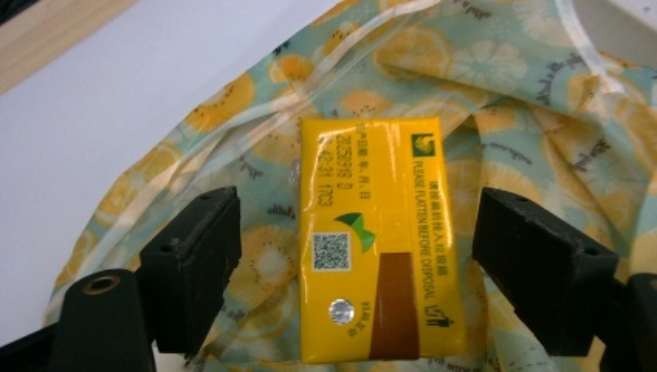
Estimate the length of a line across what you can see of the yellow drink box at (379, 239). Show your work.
Real size ≈ 3.9 cm
Edge pixels: (300, 241), (452, 238)
Apparent size = √((452 − 300)² + (241 − 238)²) = 152 px
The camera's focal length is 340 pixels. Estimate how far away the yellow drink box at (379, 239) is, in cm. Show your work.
Distance = focal length × real size / apparent size = 340 × 3.9 / 152 = 8.7 cm
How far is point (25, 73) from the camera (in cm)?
25.9
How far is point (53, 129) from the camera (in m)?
0.220
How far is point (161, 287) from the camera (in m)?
0.066
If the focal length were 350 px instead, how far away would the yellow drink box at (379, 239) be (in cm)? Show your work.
Distance = focal length × real size / apparent size = 350 × 3.9 / 152 = 9.0 cm
